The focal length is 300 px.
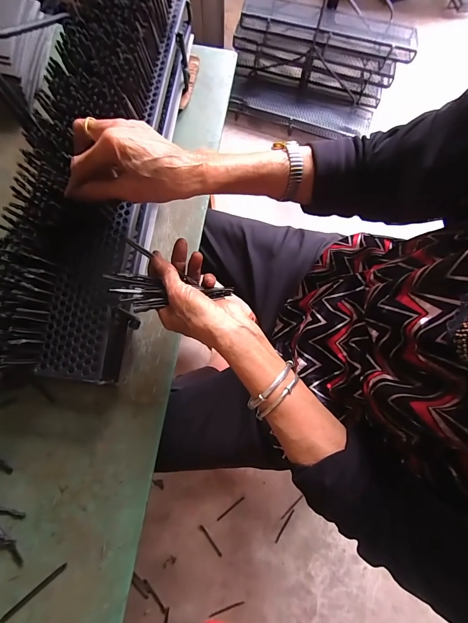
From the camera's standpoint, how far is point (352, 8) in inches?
46.57

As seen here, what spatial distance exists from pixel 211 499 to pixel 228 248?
778 millimetres

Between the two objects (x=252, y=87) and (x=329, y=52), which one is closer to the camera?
(x=329, y=52)

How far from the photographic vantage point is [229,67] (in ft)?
1.898

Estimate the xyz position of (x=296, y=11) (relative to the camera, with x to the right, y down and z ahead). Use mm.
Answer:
(236, -1129, 1198)

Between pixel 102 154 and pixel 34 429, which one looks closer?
pixel 102 154

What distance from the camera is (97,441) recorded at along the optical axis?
0.402m

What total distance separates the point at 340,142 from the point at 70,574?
60.5 cm

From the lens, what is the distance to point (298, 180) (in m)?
0.359

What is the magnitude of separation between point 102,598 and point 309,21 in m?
1.794

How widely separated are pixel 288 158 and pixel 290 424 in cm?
28.3

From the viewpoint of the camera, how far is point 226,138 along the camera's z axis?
1.307m

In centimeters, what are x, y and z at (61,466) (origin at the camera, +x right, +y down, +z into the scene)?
(-22.7, 20.5, 39.4)

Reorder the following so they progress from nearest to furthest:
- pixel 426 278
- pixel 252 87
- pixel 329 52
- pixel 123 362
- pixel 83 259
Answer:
1. pixel 426 278
2. pixel 83 259
3. pixel 123 362
4. pixel 329 52
5. pixel 252 87

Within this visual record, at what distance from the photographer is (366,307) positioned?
1.030 feet

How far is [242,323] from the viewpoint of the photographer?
0.306 meters

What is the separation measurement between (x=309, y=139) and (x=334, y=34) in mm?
319

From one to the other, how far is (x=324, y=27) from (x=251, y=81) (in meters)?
0.314

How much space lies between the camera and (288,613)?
842mm

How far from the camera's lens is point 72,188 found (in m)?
0.321

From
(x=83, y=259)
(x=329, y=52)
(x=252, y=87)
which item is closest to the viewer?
(x=83, y=259)

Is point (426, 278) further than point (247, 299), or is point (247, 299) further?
point (247, 299)

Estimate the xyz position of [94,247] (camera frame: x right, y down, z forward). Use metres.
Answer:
(-0.176, -0.080, 0.390)
